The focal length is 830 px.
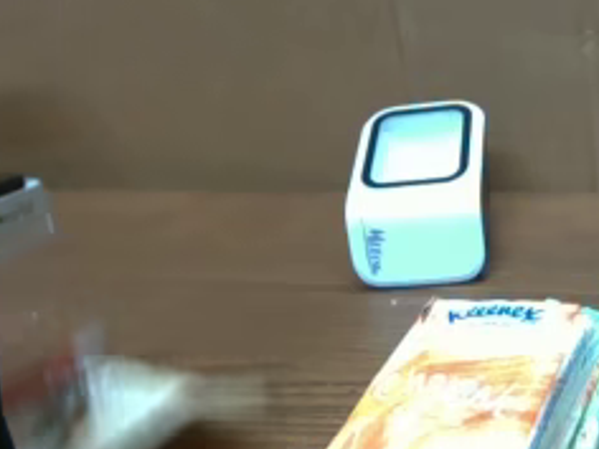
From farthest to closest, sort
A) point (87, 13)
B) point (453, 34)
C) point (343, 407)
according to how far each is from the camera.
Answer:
1. point (87, 13)
2. point (453, 34)
3. point (343, 407)

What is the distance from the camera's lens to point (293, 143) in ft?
2.479

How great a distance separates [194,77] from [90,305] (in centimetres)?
25.0

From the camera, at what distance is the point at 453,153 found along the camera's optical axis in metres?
0.547

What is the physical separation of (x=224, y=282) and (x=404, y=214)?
161mm

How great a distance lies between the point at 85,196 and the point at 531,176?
0.465m

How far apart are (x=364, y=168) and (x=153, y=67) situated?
1.036 feet

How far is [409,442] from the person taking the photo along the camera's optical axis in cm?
20.5

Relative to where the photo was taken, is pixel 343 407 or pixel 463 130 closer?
pixel 343 407

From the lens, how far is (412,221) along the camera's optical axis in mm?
519

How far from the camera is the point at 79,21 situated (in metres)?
0.822

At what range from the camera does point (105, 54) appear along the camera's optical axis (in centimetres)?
82.4

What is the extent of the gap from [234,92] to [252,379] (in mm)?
348

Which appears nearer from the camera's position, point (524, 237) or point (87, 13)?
point (524, 237)

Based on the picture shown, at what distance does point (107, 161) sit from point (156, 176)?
60 millimetres

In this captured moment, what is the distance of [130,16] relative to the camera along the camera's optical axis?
31.00 inches

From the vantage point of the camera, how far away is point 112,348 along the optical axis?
0.560 m

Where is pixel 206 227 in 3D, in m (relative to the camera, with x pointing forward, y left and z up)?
(0.731, 0.076, -0.002)

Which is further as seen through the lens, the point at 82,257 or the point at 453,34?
the point at 82,257

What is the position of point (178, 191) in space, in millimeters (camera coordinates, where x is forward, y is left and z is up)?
(837, 113, 32)

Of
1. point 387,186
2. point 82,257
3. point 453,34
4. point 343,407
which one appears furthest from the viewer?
point 82,257

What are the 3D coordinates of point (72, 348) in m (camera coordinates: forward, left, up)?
(0.573, 0.146, -0.082)

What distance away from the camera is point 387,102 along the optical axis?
0.686 metres
